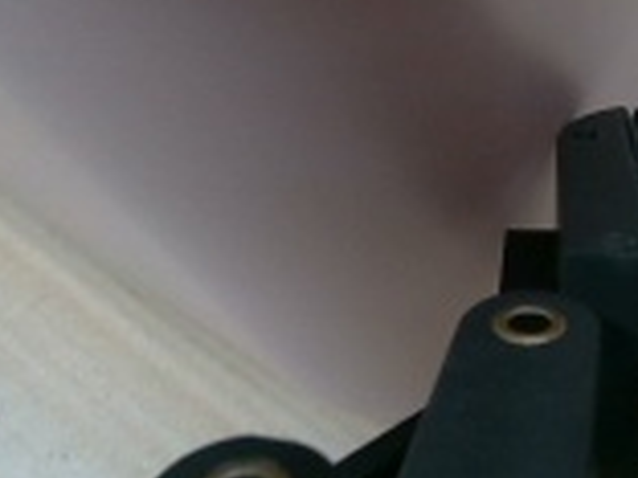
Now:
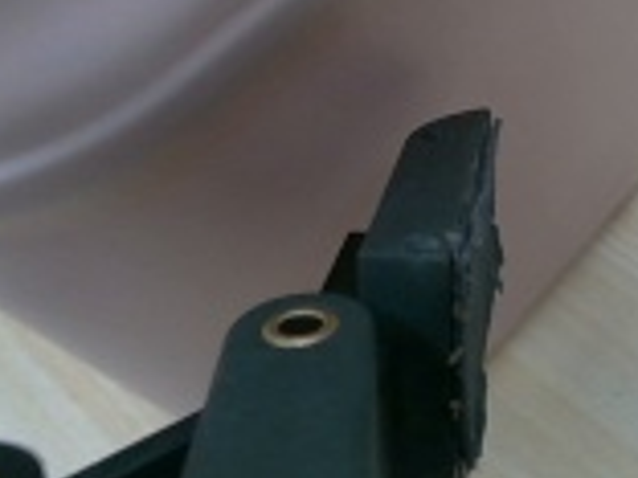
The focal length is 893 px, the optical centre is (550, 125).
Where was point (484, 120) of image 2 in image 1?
on the gripper
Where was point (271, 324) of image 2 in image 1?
on the gripper
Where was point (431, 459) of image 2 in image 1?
on the gripper
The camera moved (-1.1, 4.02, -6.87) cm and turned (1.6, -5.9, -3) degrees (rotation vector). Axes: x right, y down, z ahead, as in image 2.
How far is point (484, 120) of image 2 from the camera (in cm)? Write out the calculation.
Match in image 1: it moves with the camera, so can't triangulate
Depth ≈ 9.5 cm
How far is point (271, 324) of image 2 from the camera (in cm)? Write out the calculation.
Match in image 1: it moves with the camera, so can't triangulate
Depth ≈ 6.9 cm
